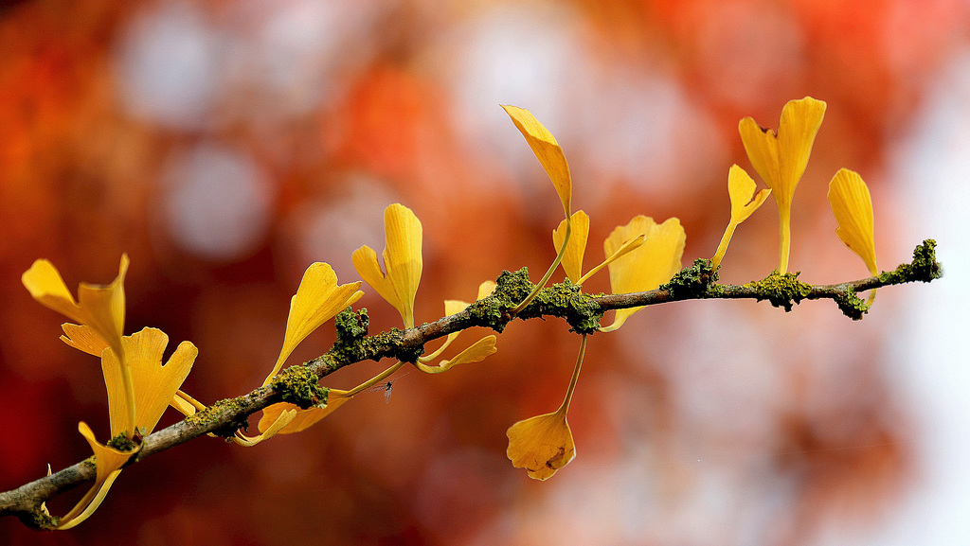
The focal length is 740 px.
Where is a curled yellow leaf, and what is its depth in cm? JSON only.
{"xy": [395, 262], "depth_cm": 20.7}
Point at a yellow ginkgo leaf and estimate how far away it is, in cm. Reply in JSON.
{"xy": [782, 157], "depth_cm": 21.9}
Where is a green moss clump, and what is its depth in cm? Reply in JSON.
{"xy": [566, 307], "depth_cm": 20.5}
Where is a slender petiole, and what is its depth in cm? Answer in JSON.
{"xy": [573, 378], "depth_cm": 21.5}
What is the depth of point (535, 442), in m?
0.224
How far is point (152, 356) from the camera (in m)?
0.190
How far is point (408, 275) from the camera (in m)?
0.209
